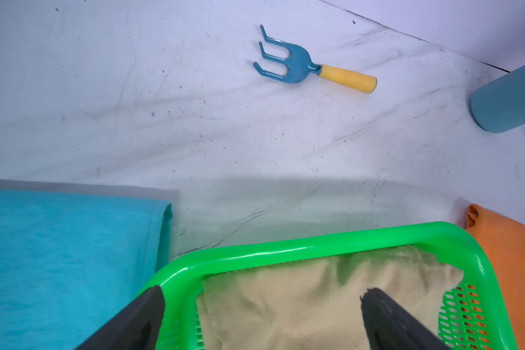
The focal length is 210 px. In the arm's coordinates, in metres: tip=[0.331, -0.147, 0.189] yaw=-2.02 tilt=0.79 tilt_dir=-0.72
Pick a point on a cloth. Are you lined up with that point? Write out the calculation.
Cloth: at (280, 315)
Going straight down, the gripper lands at: (238, 272)
Gap right in the picture ≈ 0.042 m
Gap up in the picture ≈ -0.037 m
Picture right, in the arm's axes = (cos(yaw), sin(yaw)) = (cos(-2.02), sin(-2.02)) = (-0.434, -0.901)
Picture up, in the arm's axes = (-sin(yaw), cos(yaw)) = (0.901, -0.434)
Move = gap right × picture right + gap up × picture up = 0.042 × (-0.434, -0.901) + (-0.037) × (0.901, -0.434) = (-0.052, -0.022) m
Goal = tip + move = (0.331, -0.147) + (-0.052, -0.022) = (0.279, -0.169) m
Distance to move = √((-0.052)² + (-0.022)²) = 0.056 m
Lined up (within 0.02 m)? 0.056 ≥ 0.02, so no
